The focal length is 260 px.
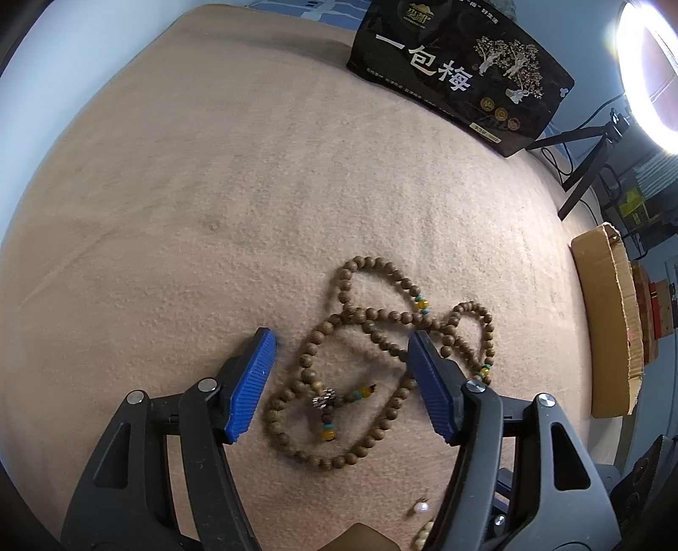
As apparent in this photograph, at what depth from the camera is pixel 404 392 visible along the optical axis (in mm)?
123

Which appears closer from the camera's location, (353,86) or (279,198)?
(279,198)

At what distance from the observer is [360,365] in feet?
0.407

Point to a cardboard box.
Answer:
(610,318)

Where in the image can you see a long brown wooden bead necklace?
(373, 343)

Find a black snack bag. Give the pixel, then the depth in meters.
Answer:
(462, 72), 0.192 meters

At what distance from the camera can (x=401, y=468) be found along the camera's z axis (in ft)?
0.361

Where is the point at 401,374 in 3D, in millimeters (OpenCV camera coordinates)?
(33, 57, 128)

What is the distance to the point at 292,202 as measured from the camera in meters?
0.143

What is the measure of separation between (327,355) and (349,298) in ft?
0.098

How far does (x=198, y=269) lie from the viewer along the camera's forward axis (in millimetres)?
115

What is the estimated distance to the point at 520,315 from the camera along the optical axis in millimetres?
172

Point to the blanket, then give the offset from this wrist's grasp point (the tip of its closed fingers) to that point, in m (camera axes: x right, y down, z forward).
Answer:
(212, 212), offset (-0.068, -0.064, -0.005)

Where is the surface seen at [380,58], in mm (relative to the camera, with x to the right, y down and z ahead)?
(41, -212, 199)

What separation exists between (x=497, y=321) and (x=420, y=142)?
160 mm

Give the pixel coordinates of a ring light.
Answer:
(648, 68)

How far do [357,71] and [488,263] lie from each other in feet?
0.752

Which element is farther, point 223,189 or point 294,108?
point 294,108

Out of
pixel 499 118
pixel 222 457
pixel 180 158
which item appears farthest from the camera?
pixel 499 118

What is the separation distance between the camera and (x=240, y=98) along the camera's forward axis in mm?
160

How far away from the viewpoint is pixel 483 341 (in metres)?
0.152

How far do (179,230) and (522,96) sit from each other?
337 mm
